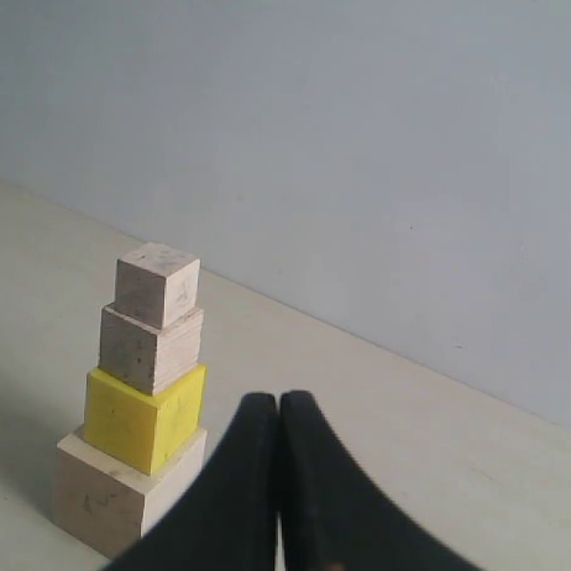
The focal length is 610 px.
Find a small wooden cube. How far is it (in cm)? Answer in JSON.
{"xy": [157, 273], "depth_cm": 38.4}
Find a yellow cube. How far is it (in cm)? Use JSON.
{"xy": [132, 427], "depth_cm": 42.3}
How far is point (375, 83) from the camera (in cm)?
69.5
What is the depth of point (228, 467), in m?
0.087
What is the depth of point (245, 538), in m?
0.070
